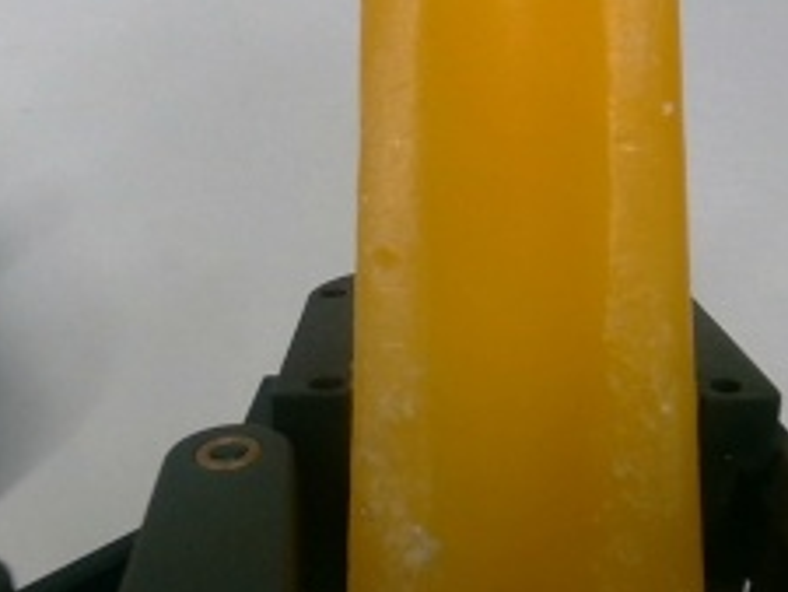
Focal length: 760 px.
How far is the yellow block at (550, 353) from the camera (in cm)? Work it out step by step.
Real size: about 3.2 cm
Endpoints: (358, 353), (688, 353)
Size in the image = 688 - 358 = 330 px
Distance = focal length * real size / size in the image = 760 * 3.2 / 330 = 7.4 cm
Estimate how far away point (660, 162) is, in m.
0.076
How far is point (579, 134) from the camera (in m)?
0.075
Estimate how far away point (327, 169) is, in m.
0.223
